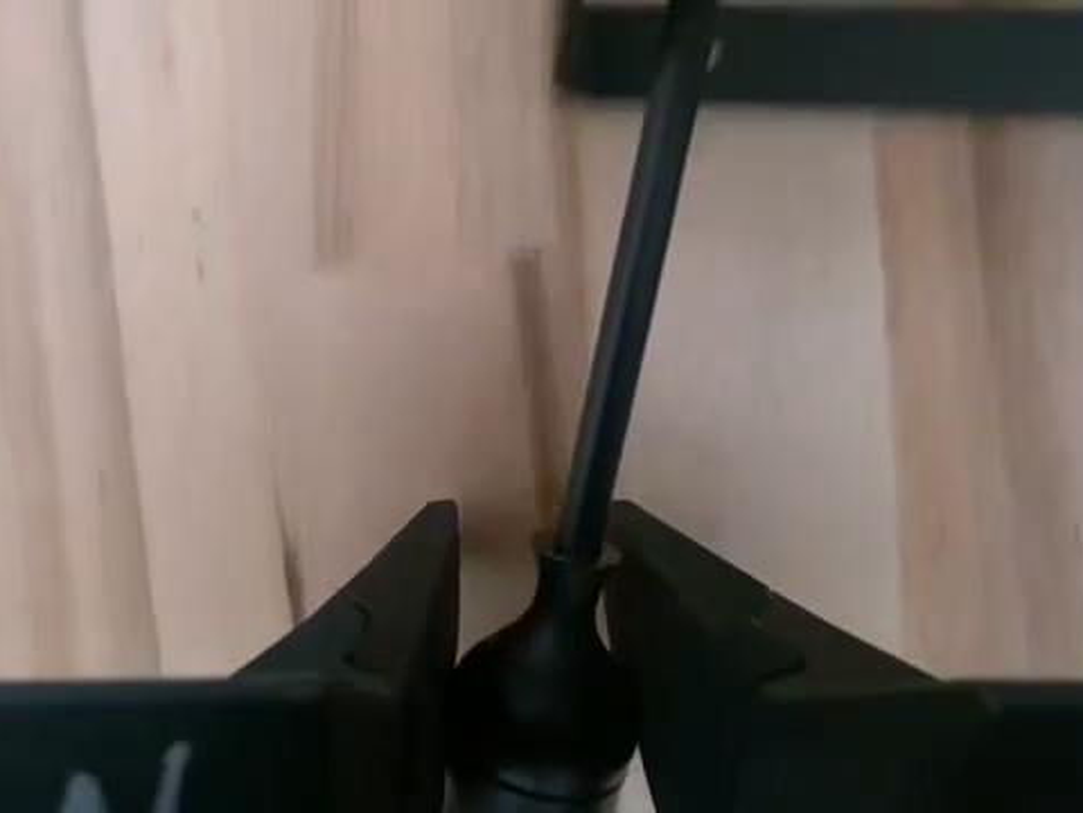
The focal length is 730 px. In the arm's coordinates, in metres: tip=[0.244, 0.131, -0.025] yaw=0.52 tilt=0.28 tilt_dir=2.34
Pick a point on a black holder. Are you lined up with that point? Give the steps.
Black holder: pixel (610, 385)
Where the gripper would land: (535, 541)
Error right in the picture ~ 0.007 m
Error up in the picture ~ 0.025 m
Picture right, in the arm's axes = (cos(yaw), sin(yaw)) = (cos(0.52), sin(0.52)) = (0.868, 0.497)
Picture up, in the arm's axes = (-sin(yaw), cos(yaw)) = (-0.497, 0.868)
Move = error right * picture right + error up * picture up = 0.007 * (0.868, 0.497) + 0.025 * (-0.497, 0.868) = (-0.006, 0.025) m
Target = tip + move = (0.244, 0.131) + (-0.006, 0.025) = (0.238, 0.156) m
Distance to move = sqrt((-0.006)**2 + 0.025**2) = 0.026 m
Lined up (within 0.02 m)? 0.026 >= 0.02, so no
